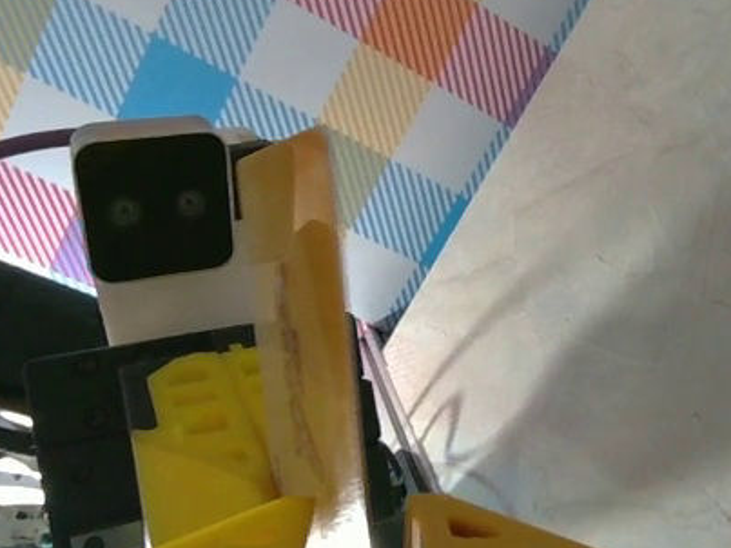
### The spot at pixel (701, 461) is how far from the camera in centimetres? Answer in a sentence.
The depth of the spot at pixel (701, 461) is 35.0 cm.

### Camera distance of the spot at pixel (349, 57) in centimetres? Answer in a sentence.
In this image, the depth of the spot at pixel (349, 57) is roughly 69.6 cm.

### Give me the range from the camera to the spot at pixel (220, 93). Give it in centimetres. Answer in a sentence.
The camera is separated from the spot at pixel (220, 93) by 68.5 cm.

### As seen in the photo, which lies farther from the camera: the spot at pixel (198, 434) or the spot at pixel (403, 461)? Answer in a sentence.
Between the spot at pixel (198, 434) and the spot at pixel (403, 461), the greater distance from the camera belongs to the spot at pixel (403, 461).

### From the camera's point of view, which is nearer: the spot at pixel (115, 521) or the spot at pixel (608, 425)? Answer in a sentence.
Of the spot at pixel (608, 425) and the spot at pixel (115, 521), the one nearer the lens is the spot at pixel (115, 521).

